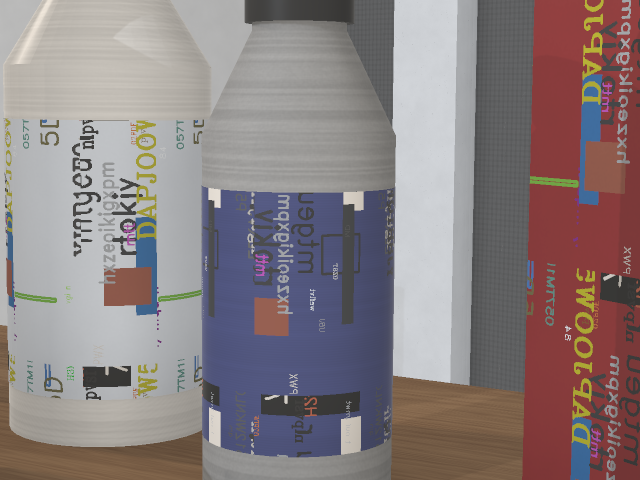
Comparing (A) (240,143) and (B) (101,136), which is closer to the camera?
(A) (240,143)

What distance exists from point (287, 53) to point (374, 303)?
0.070m

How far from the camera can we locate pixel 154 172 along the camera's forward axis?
15.80 inches

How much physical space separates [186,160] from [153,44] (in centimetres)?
3.7

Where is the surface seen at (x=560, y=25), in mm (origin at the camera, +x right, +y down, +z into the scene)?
(62, -55, 335)

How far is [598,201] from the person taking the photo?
1.071ft

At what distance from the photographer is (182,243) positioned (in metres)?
0.411

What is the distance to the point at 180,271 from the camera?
411mm

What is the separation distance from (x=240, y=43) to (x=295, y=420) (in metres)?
3.029

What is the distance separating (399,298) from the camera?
10.186ft

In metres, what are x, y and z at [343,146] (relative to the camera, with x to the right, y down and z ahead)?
(0.006, -0.024, 0.335)

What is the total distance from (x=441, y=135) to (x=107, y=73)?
2647mm

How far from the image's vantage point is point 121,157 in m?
0.397

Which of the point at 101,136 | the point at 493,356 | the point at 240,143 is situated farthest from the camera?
the point at 493,356

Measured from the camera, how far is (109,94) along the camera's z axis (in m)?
0.394

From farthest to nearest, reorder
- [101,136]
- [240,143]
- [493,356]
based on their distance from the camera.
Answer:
[493,356]
[101,136]
[240,143]

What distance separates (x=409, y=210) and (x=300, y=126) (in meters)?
2.745

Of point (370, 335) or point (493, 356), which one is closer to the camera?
point (370, 335)

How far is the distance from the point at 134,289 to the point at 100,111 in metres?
0.056

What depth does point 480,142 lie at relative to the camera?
3.080 metres

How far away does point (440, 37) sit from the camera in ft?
9.806

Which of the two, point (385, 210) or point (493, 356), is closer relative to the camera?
point (385, 210)

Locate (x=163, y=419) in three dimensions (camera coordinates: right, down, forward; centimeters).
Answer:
(-4.9, 5.7, 41.2)
